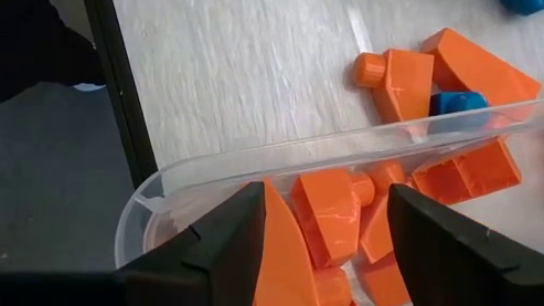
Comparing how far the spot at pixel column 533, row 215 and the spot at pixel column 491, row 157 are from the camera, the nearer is the spot at pixel column 491, row 157.
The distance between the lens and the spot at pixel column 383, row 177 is 10 in.
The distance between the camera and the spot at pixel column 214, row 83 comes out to 11 in.
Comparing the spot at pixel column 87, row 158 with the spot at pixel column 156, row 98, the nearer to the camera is the spot at pixel column 156, row 98.
